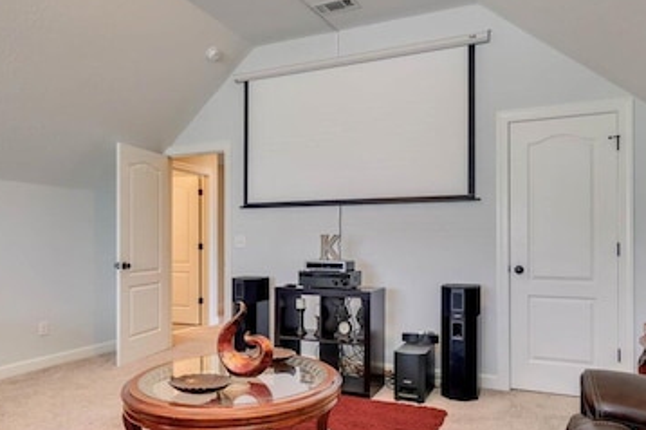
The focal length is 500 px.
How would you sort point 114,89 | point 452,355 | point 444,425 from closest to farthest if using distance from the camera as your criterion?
point 444,425, point 452,355, point 114,89

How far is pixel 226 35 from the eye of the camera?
4.34 meters

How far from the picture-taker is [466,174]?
3.82 m

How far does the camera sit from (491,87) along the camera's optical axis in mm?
3803

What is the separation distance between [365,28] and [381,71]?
42cm

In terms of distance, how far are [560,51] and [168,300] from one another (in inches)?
157

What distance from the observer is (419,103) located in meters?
4.00

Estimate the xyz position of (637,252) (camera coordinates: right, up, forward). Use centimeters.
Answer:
(212, -26, 337)

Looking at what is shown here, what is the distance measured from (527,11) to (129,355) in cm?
407

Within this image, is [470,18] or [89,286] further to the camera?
[89,286]

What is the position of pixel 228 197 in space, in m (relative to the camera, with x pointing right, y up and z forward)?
(-0.89, 0.15, 4.70)

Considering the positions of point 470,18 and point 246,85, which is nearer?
point 470,18

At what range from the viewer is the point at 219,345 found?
2293 millimetres

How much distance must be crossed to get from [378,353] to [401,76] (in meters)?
2.20

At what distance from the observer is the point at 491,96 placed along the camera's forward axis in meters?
3.80

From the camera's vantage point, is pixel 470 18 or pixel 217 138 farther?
pixel 217 138

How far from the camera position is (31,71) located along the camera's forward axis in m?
3.41

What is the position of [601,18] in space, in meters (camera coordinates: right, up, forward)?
(1.48, 1.03, 2.74)

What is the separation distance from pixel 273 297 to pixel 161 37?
228 cm

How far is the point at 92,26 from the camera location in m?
3.42

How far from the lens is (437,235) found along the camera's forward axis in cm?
389

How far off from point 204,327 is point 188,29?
12.2 ft

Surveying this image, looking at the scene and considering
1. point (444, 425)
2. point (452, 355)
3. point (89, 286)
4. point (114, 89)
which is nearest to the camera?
point (444, 425)
